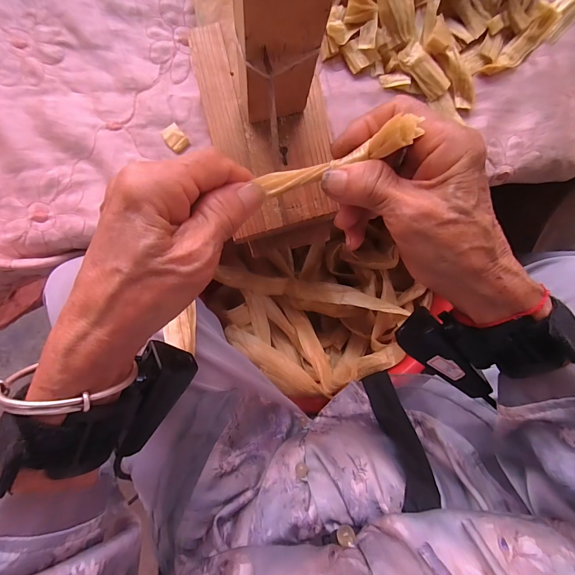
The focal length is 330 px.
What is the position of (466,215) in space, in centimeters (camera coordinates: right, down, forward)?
(8.8, -3.5, 16.1)

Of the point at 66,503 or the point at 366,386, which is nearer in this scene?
the point at 66,503

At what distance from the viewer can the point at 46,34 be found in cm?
26.7

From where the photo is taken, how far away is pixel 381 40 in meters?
0.270

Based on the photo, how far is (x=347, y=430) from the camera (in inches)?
11.50

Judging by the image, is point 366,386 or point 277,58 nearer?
point 277,58

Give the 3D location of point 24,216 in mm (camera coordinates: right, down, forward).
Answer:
(-208, -56, 262)

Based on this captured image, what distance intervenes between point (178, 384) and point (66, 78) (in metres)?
0.261

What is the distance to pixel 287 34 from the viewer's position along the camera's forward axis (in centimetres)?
16.5

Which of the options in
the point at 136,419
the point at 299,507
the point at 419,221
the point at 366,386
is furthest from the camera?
the point at 366,386

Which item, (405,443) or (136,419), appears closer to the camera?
(136,419)

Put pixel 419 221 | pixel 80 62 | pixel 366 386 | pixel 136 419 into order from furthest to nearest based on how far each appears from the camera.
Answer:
pixel 366 386 → pixel 80 62 → pixel 136 419 → pixel 419 221

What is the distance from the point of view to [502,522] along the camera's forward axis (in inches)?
6.81

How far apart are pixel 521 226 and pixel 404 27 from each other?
1.108 feet

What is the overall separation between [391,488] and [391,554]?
0.288ft

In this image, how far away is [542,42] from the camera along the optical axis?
289 millimetres

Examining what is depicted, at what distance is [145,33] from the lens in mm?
276

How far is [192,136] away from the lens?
27.6 cm

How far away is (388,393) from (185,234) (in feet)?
0.993

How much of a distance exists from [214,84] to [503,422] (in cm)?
30.2

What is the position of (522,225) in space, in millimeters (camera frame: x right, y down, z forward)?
(334, -88, 470)

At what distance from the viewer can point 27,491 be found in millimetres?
146

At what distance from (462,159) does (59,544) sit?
269mm
